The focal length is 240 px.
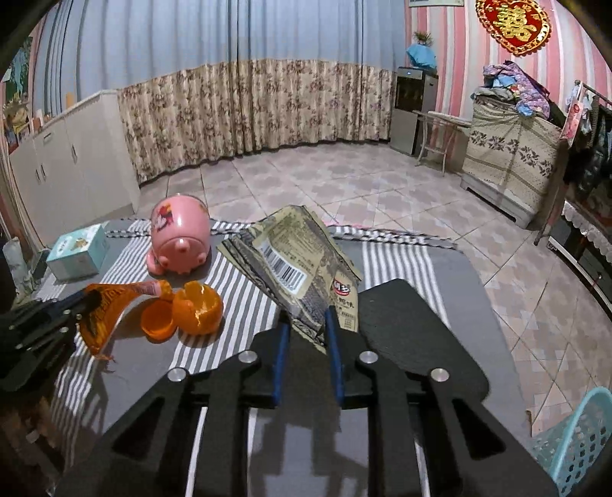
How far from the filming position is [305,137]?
224.4 centimetres

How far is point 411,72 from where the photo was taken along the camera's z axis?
1.74 meters

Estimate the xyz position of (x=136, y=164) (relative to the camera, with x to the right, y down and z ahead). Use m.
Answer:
(-1.463, -0.745, 1.529)

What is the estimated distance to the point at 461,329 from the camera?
0.19 m

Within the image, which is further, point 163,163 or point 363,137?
point 363,137

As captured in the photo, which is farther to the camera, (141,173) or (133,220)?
(141,173)

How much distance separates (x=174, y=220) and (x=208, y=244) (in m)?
0.05

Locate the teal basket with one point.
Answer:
(577,436)

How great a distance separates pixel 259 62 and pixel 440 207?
189.6cm

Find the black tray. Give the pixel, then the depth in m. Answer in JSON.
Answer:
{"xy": [405, 332], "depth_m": 0.180}

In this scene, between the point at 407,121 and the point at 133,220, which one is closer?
the point at 133,220

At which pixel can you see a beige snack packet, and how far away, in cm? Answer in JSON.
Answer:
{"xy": [294, 260], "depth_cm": 14.3}

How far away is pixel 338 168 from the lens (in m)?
1.81

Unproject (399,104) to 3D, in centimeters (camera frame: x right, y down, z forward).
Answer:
(102.1, -161.9, 209.9)

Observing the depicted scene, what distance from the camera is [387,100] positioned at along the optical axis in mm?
2185

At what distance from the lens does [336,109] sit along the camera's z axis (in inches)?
84.38

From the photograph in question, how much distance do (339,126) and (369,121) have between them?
379 mm

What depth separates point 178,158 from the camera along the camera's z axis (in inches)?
70.16

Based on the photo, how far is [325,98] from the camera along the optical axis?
2024 millimetres

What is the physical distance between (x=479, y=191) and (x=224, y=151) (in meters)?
2.26
